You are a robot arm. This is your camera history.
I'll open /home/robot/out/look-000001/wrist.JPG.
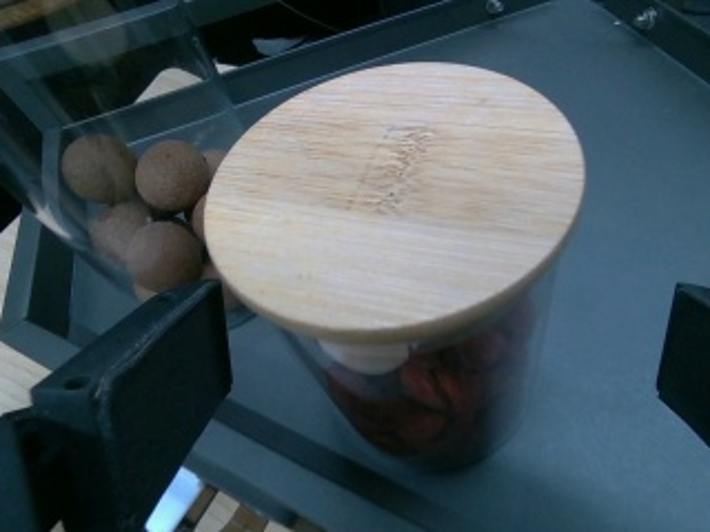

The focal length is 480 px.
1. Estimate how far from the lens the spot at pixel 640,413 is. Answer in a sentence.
The spot at pixel 640,413 sits about 0.130 m away.
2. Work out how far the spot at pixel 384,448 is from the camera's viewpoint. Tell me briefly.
Around 0.127 m.
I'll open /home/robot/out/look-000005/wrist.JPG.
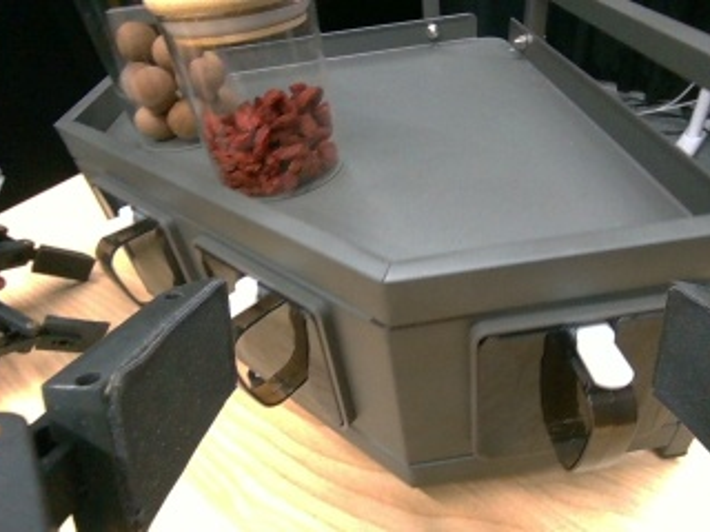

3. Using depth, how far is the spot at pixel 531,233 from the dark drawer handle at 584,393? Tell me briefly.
Close to 0.063 m.
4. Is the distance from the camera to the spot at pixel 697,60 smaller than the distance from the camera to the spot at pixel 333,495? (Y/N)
Y
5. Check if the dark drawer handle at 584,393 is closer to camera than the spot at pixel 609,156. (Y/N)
Y
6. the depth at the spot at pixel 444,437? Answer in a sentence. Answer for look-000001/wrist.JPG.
I'd say 0.111 m.
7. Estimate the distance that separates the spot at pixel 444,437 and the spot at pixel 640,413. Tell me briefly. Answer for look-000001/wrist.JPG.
0.063 m or so.
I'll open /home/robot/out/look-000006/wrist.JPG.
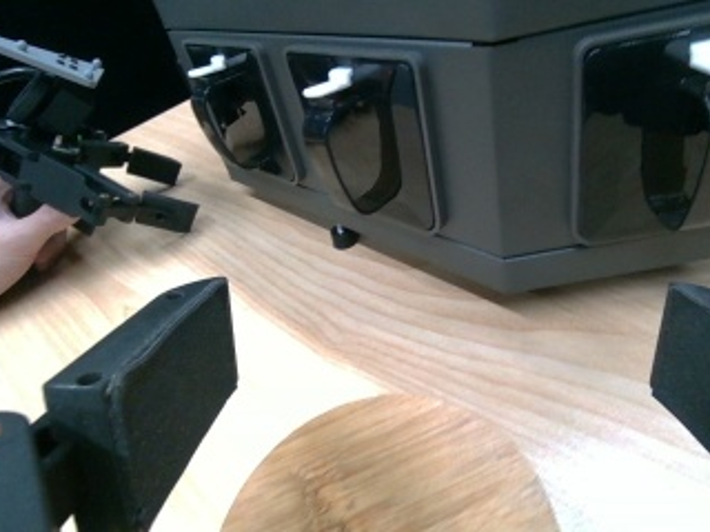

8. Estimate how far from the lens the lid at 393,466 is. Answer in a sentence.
The depth is 0.101 m.
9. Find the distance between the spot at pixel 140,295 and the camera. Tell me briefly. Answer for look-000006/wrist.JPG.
Around 0.333 m.
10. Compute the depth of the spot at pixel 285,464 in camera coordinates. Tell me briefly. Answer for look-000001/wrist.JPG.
Somewhere near 0.124 m.
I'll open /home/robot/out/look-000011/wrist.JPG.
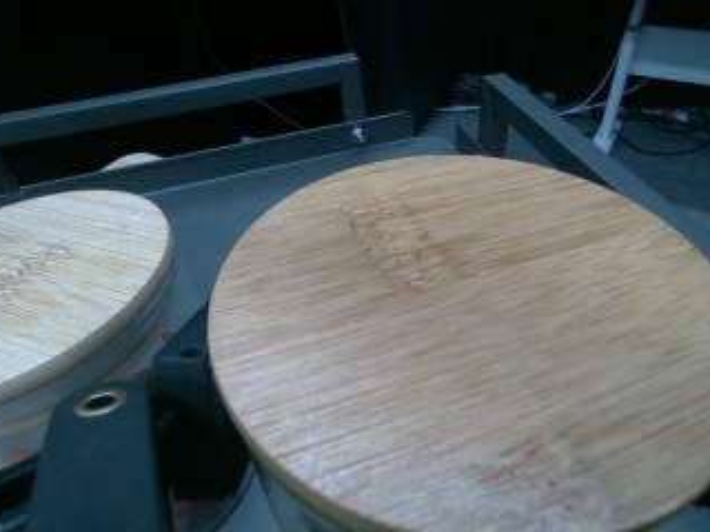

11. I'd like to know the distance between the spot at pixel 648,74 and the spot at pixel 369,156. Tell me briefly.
Best guess: 1.521 m.
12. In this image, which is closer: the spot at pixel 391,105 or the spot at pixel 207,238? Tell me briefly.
The spot at pixel 207,238, it seems.
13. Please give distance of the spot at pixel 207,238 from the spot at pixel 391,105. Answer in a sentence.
That's roughly 1.311 m.
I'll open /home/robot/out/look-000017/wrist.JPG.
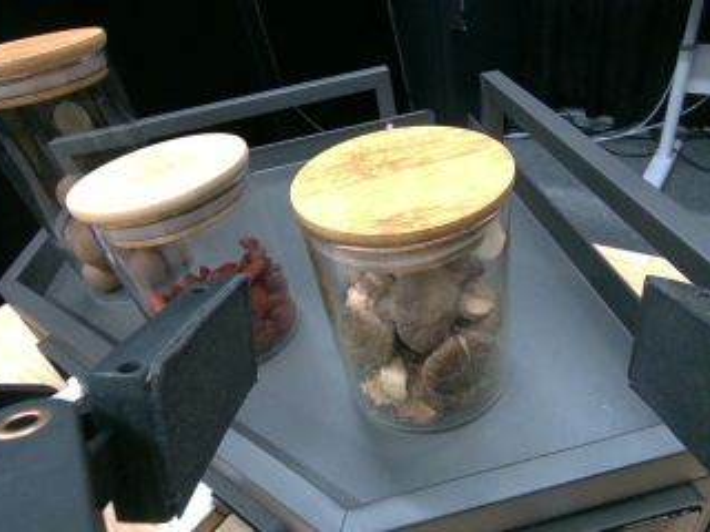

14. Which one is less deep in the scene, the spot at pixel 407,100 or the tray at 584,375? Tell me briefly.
The tray at 584,375, by the look of it.
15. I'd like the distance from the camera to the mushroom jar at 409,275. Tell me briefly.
Depth: 0.129 m.
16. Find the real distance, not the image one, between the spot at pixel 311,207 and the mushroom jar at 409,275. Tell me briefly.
Close to 0.034 m.
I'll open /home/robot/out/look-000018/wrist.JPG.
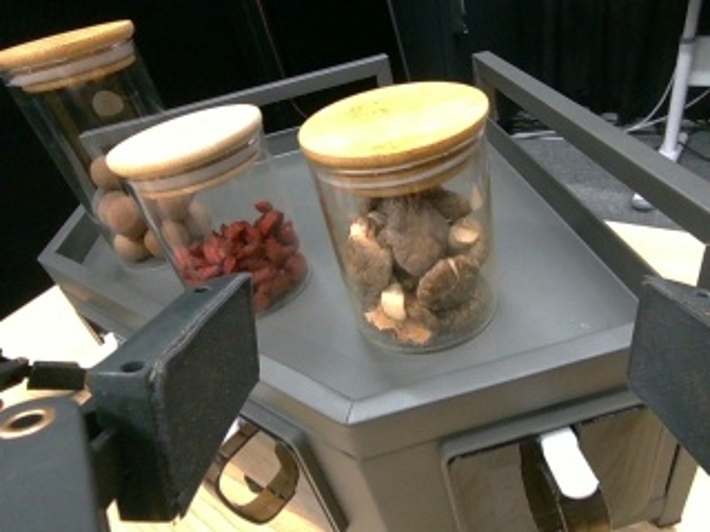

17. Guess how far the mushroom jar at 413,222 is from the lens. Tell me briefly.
About 0.159 m from the camera.
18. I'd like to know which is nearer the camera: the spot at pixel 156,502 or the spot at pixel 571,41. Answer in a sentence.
It looks like the spot at pixel 156,502 is nearer.
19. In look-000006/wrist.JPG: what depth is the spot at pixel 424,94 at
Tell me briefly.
Depth: 0.180 m.
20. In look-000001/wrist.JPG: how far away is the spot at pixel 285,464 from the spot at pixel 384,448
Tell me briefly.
Roughly 0.026 m.
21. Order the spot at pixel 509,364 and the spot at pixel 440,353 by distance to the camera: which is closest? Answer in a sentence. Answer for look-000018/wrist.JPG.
That's the spot at pixel 509,364.
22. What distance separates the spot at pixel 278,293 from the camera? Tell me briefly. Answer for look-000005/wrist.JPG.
Depth: 0.188 m.
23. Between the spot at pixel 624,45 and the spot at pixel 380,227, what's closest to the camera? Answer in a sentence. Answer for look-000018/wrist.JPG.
The spot at pixel 380,227 is closer.
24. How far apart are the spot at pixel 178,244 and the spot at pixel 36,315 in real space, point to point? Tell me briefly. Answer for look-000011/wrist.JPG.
About 0.164 m.
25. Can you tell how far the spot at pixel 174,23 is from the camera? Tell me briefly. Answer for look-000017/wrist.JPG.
1.198 m or so.
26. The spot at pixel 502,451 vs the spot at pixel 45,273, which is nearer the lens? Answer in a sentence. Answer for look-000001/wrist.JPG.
It's the spot at pixel 502,451.
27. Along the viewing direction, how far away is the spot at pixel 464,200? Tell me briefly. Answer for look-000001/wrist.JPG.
Around 0.077 m.
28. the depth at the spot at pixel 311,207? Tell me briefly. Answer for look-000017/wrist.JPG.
About 0.137 m.
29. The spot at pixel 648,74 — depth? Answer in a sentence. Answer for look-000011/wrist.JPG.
The spot at pixel 648,74 sits about 1.405 m away.
